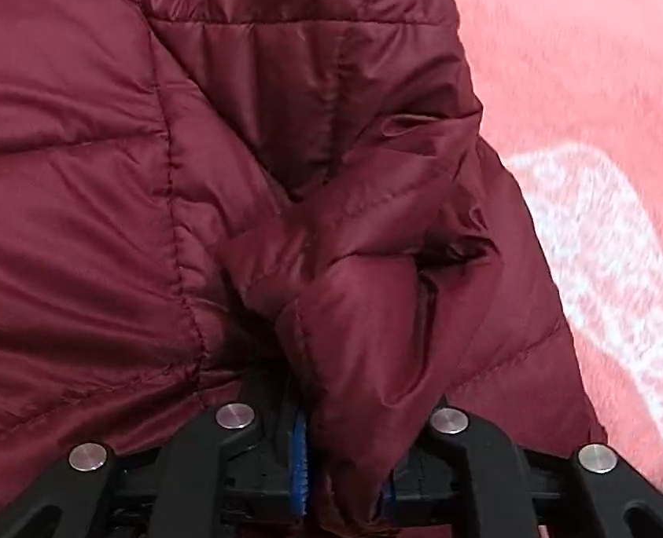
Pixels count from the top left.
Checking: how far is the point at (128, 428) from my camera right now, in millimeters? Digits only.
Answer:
109
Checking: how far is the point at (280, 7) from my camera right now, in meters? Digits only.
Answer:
0.101
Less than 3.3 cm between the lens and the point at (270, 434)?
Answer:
No.
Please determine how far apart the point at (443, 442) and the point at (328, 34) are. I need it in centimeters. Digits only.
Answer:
8.7
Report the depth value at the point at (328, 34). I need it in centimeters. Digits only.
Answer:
9.8
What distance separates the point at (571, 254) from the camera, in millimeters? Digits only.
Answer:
200
